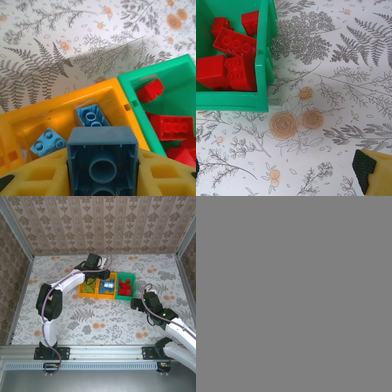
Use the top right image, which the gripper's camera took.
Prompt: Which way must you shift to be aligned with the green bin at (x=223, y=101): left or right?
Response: left

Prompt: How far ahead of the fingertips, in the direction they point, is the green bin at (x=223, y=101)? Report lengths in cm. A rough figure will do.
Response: approximately 12 cm

